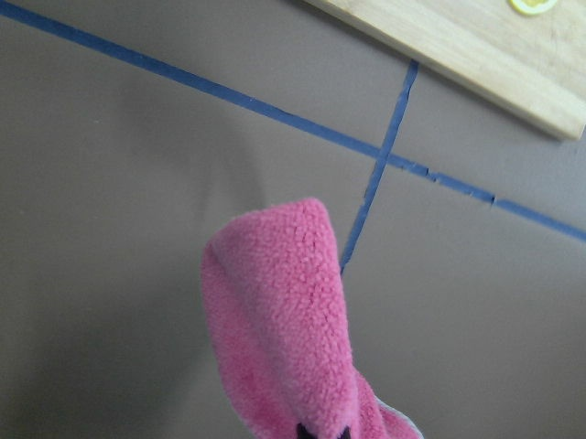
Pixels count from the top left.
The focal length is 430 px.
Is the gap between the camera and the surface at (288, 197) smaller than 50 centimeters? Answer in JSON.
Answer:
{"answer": true}
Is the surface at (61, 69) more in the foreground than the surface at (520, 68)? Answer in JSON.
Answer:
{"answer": true}
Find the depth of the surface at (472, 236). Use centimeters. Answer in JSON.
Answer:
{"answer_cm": 41.4}
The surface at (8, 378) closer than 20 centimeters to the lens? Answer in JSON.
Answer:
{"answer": false}
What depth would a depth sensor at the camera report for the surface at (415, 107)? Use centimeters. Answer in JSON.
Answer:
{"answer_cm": 37.5}
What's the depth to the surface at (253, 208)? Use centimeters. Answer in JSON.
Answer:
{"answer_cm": 35.5}
